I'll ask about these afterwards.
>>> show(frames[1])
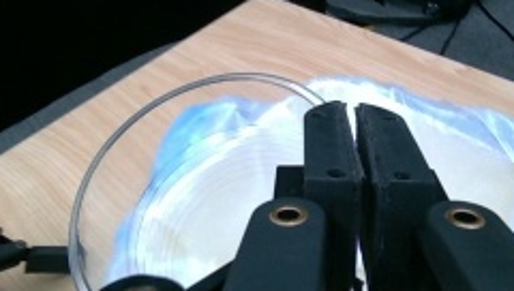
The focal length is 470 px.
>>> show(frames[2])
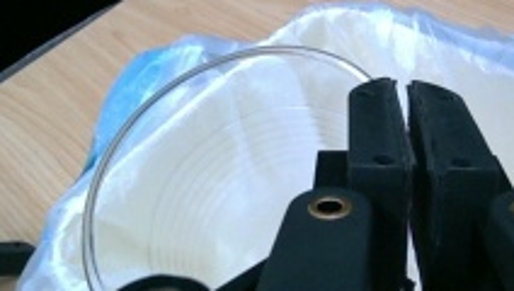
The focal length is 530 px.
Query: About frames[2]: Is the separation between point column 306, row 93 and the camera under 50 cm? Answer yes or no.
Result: yes
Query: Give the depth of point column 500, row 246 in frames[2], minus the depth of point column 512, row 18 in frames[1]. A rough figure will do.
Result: -149 cm
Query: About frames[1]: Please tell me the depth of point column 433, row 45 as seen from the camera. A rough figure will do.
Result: 153 cm
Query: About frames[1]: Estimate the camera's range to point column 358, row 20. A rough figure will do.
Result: 169 cm
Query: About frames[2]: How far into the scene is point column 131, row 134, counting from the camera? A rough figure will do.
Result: 22 cm
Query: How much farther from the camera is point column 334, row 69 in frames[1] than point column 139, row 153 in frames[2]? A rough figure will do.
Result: 31 cm
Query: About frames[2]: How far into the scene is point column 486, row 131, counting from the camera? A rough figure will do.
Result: 20 cm
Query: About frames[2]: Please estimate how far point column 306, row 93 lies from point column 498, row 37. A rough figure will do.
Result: 9 cm
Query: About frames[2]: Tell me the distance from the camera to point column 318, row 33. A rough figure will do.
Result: 23 cm
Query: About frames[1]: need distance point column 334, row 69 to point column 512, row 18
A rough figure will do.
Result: 137 cm
